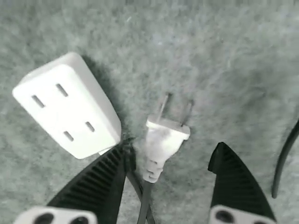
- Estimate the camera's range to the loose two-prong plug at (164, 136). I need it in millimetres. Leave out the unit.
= 120
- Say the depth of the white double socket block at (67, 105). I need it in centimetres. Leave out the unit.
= 10.1
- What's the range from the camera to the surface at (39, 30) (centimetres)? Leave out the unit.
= 10.1
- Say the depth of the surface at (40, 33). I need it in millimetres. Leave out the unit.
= 102
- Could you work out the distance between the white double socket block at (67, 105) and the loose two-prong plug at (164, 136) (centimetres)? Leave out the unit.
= 5.4
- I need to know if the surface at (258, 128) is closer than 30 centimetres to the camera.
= Yes.
